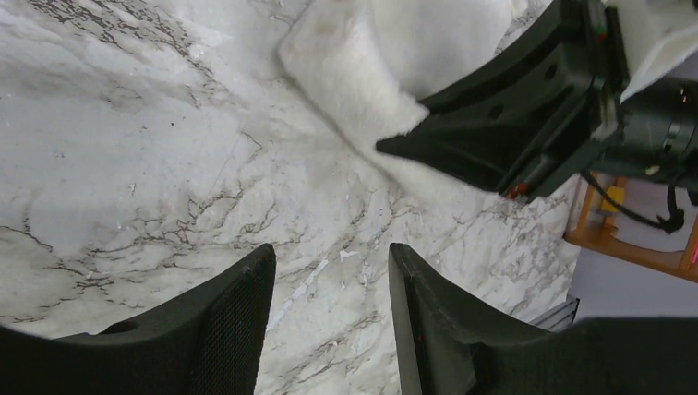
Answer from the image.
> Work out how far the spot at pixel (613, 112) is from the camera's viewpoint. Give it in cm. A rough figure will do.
16 cm.
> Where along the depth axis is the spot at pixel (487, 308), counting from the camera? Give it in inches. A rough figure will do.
3 in.
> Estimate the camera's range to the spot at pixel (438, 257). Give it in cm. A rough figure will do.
39 cm.
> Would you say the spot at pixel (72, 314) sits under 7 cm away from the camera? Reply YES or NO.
NO.
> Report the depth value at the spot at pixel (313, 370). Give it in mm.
304 mm.
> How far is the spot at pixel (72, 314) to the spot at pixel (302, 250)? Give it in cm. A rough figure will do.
13 cm.
